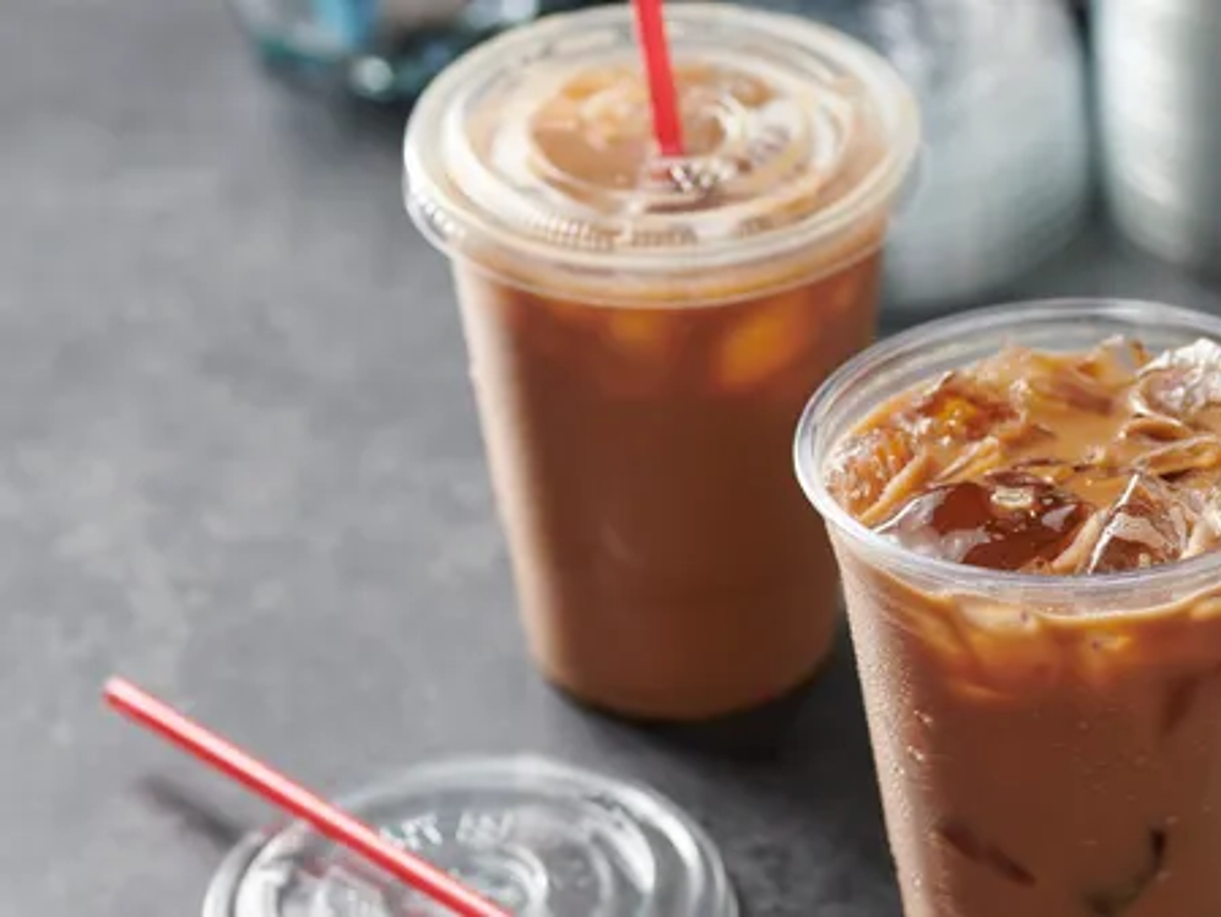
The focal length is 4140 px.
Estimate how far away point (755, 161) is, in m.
0.761
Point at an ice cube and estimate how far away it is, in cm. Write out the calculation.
Location: (989, 522)
Edge pixels: (880, 527), (1089, 514)
Size in pixels = √((1089 − 880)² + (527 − 514)²) = 209 px
Physical size ≈ 3.4 cm
Distance from the camera = focal length × physical size ÷ size in pixels = 4140 × 3.4 ÷ 209 = 67.3 cm
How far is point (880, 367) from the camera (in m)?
0.716
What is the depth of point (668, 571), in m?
0.775
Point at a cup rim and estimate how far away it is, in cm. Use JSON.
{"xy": [1073, 313], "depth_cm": 72.9}
